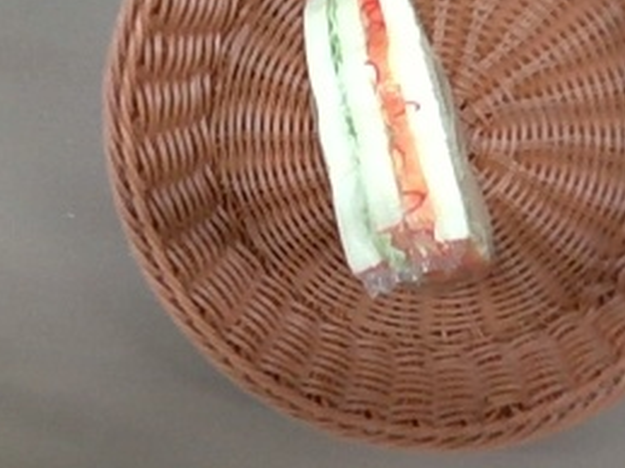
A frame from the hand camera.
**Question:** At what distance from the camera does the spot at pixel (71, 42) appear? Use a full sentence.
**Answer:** As far as I can tell, the spot at pixel (71, 42) is 48.7 centimeters from the camera.

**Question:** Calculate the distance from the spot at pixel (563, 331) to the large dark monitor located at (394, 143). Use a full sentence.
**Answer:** The camera can't see the large dark monitor from here.

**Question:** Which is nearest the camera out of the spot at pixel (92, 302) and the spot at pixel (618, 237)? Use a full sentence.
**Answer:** Of the spot at pixel (92, 302) and the spot at pixel (618, 237), the camera is closer to the spot at pixel (618, 237).

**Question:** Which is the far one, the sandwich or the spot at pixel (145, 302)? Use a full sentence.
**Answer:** Looking at the sandwich and the spot at pixel (145, 302), the one further back is the spot at pixel (145, 302).

